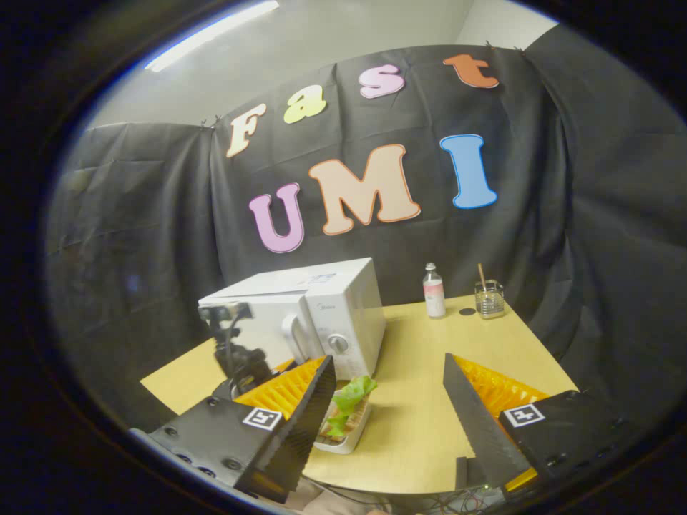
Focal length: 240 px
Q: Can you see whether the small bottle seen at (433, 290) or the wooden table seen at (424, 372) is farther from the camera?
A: The small bottle is more distant.
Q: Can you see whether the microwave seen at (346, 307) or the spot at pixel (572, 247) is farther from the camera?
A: The spot at pixel (572, 247) is more distant.
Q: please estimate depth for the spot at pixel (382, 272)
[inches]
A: I'd say 31.8 in.
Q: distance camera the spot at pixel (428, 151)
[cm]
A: 66.4 cm or so.
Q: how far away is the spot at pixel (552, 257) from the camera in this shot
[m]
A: Its depth is about 0.581 m.
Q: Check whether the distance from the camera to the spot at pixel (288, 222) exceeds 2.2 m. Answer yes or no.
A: no
